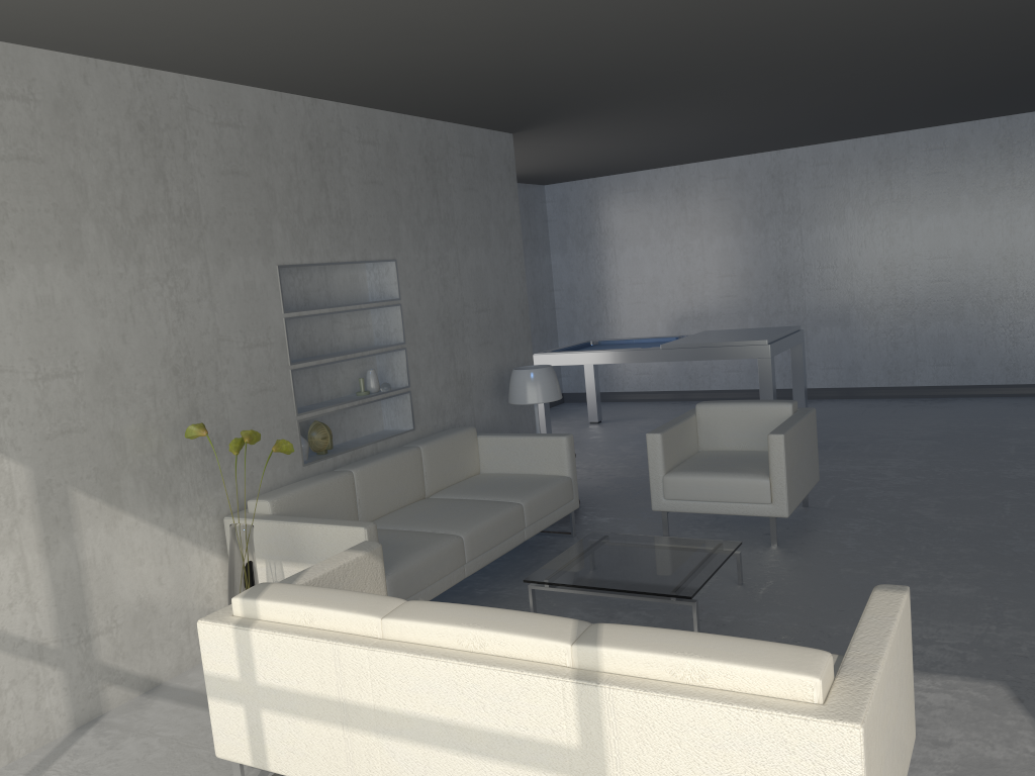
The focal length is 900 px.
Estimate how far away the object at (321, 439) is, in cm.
467.2
